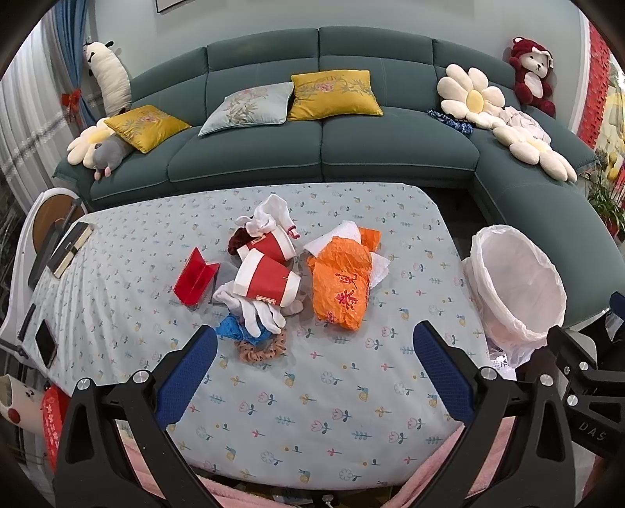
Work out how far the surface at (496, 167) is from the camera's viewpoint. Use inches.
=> ~28.3 in
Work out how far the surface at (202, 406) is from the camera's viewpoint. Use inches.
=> ~10.2 in
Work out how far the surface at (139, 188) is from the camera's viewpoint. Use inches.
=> ~36.9 in
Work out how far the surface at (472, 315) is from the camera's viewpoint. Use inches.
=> ~12.4 in
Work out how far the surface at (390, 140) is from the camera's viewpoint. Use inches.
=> ~32.9 in
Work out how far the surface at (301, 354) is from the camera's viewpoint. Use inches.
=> ~12.2 in
